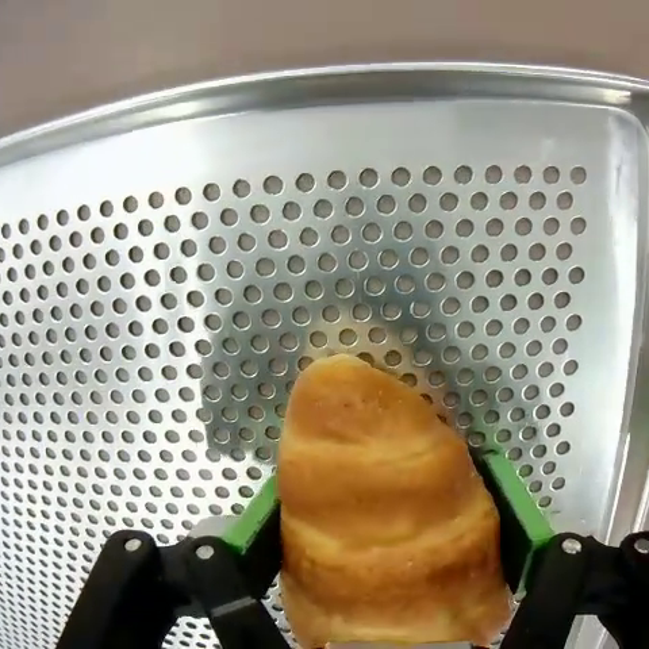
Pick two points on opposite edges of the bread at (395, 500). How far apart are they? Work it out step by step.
Physical size ≈ 5.0 cm
Endpoints: (281, 504), (489, 497)
Size in pixels = √((489 - 281)² + (504 - 497)²) = 208 px
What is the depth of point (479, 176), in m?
0.121
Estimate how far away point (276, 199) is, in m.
0.120
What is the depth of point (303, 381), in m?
0.114
